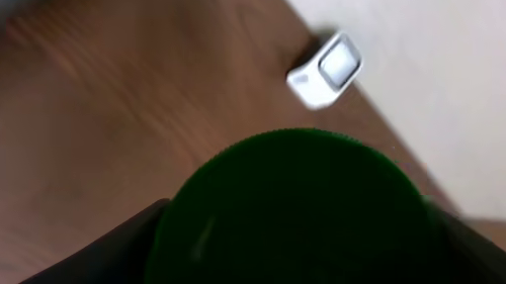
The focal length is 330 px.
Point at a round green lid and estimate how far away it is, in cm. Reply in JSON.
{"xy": [299, 209], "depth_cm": 7.6}
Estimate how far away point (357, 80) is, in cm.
74.3
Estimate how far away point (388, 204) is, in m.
0.078
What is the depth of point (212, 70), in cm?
50.3
